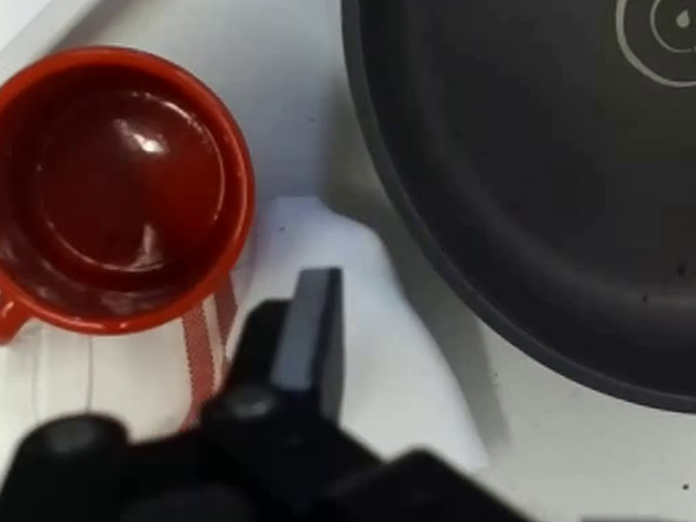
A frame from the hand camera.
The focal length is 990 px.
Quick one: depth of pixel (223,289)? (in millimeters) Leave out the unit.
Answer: 390
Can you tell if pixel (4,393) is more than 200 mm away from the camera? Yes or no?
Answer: Yes
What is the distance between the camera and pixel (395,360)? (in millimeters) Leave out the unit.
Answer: 366
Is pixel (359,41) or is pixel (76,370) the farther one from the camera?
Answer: pixel (76,370)
